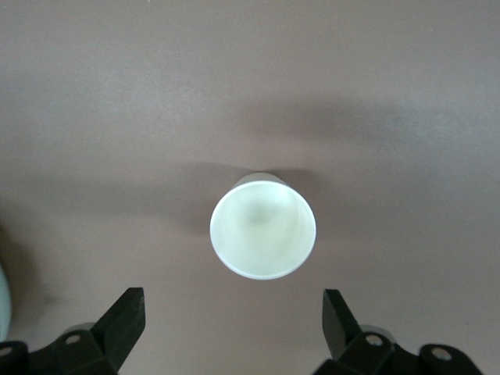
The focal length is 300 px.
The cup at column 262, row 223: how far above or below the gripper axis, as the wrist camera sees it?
0.017 m up
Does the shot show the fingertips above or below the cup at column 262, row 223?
below
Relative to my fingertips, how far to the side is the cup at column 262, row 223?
0.020 m to the right
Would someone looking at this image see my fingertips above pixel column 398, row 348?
yes
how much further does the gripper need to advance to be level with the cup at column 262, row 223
roughly 0.143 m
